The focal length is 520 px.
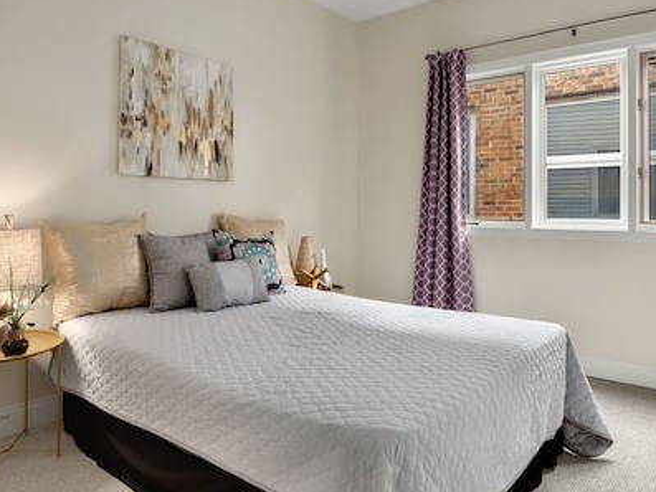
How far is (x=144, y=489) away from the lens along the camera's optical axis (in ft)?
6.75

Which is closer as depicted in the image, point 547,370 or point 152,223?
point 547,370

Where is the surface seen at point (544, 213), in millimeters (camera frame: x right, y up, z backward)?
(1588, 241, -3835)

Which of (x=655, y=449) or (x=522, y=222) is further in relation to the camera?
(x=522, y=222)

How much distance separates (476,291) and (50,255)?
2926mm

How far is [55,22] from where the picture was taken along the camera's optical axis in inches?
105

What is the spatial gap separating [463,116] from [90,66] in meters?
2.60

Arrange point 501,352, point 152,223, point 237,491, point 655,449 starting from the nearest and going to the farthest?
point 237,491 → point 501,352 → point 655,449 → point 152,223

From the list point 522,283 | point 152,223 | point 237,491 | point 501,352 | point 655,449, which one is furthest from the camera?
point 522,283

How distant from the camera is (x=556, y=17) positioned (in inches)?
141

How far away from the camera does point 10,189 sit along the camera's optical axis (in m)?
2.56

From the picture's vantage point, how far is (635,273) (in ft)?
11.1

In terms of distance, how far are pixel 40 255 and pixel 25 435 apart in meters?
0.92

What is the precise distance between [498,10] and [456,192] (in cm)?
138

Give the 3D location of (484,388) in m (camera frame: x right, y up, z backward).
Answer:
(0.51, -0.46, -1.71)

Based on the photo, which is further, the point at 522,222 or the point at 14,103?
the point at 522,222

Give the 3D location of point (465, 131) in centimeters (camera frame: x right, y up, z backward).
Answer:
(106, 90, -404)

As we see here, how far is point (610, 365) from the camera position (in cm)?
350

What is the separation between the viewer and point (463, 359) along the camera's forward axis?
75.0 inches

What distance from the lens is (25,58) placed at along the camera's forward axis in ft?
8.41

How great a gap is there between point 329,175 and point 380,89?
886 mm

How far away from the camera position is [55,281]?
2.65 meters

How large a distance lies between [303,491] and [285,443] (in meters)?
0.13
